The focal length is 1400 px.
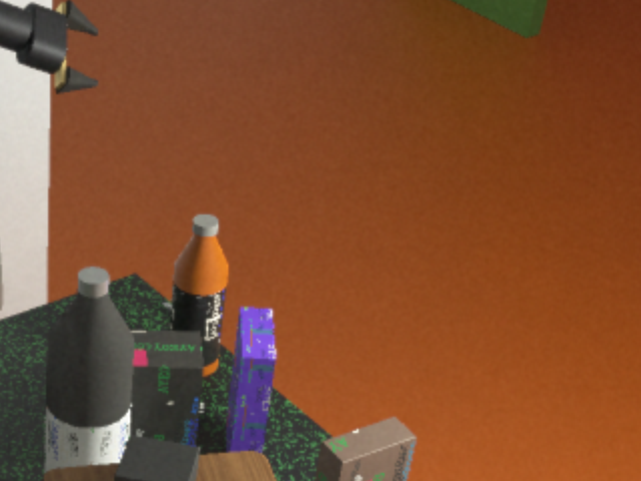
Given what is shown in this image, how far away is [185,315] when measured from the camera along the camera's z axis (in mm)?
1693

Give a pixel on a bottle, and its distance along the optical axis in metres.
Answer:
(89, 379), 1.359 metres

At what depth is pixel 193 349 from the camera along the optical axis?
1.52m

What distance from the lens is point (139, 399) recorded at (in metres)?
1.51

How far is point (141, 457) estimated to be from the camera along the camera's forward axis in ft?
4.08
